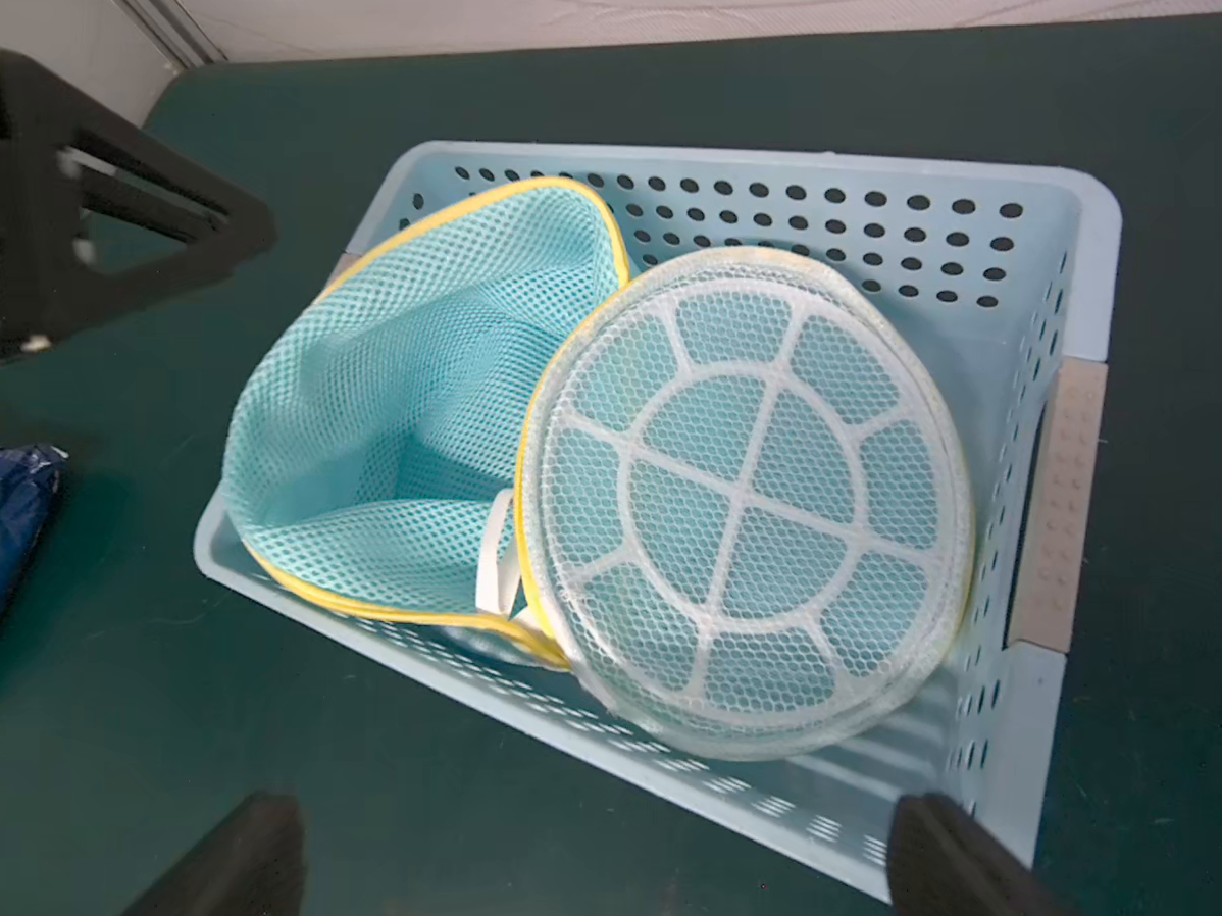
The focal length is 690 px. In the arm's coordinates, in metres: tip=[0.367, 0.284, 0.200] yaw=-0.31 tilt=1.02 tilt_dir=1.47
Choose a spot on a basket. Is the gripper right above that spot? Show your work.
Basket: pixel (979, 252)
Going straight down, the gripper lands at: (752, 854)
Error right in the picture ≈ 0.115 m
Error up in the picture ≈ 0.193 m
Picture right, in the arm's axes = (cos(yaw), sin(yaw)) = (cos(-0.31), sin(-0.31)) = (0.952, -0.305)
Picture up, in the arm's axes = (-sin(yaw), cos(yaw)) = (0.305, 0.952)
Move = error right × picture right + error up × picture up = 0.115 × (0.952, -0.305) + 0.193 × (0.305, 0.952) = (0.168, 0.149) m
Goal = tip + move = (0.367, 0.284) + (0.168, 0.149) = (0.535, 0.433) m
Distance to move = √(0.168² + 0.149²) = 0.225 m
Lined up (within 0.02 m)? 0.225 ≥ 0.02, so no
